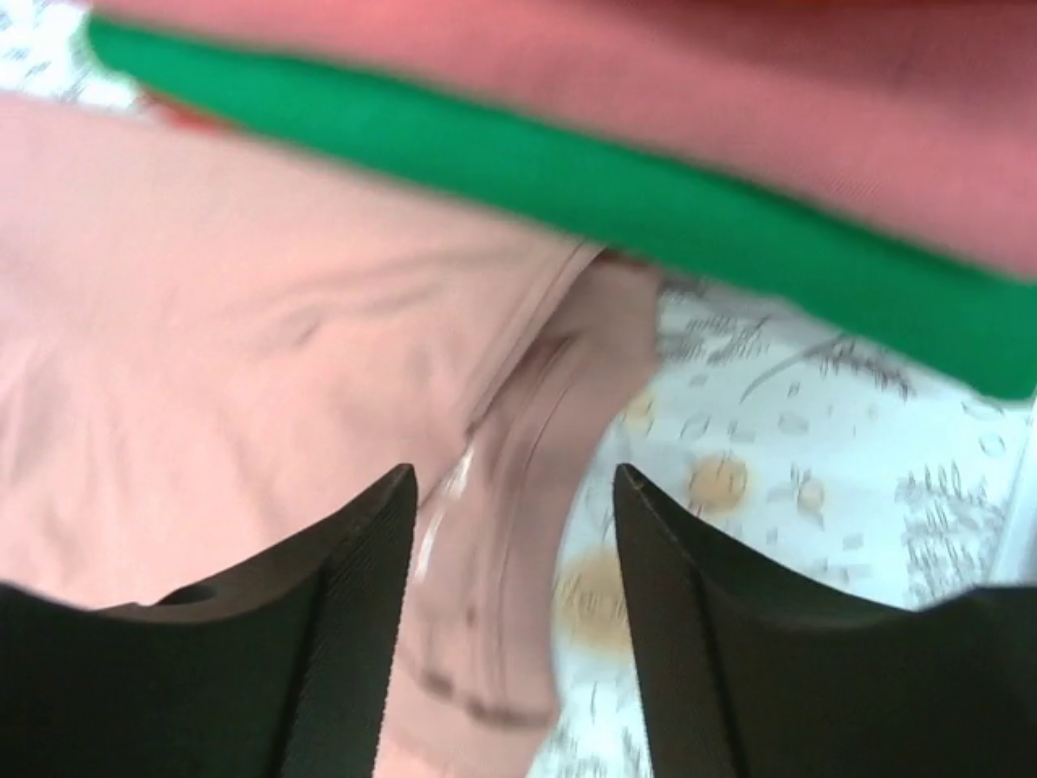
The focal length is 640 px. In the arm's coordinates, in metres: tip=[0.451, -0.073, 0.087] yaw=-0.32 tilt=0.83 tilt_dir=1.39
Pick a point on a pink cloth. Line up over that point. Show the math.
Pink cloth: at (891, 117)
Going straight down, the gripper lands at: (546, 442)
Gap right in the image ≈ 0.066 m
Gap up in the image ≈ 0.065 m
Image right, in the arm's axes = (cos(yaw), sin(yaw)) = (cos(-0.32), sin(-0.32)) = (0.949, -0.315)
Image up, in the arm's axes = (-sin(yaw), cos(yaw)) = (0.315, 0.949)
Move = gap right × image right + gap up × image up = 0.066 × (0.949, -0.315) + 0.065 × (0.315, 0.949) = (0.083, 0.041) m
Goal = tip + move = (0.451, -0.073) + (0.083, 0.041) = (0.534, -0.032) m
Distance to move = √(0.083² + 0.041²) = 0.093 m
Lined up to begin with (within 0.02 m)? 0.093 ≥ 0.02, so no
